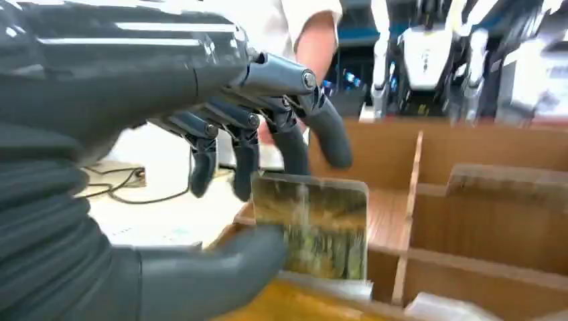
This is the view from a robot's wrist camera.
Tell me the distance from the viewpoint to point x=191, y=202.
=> 18.5 inches
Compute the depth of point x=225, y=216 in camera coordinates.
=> 16.2 inches
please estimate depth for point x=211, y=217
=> 16.1 inches
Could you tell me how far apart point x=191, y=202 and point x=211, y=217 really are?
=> 3.2 inches
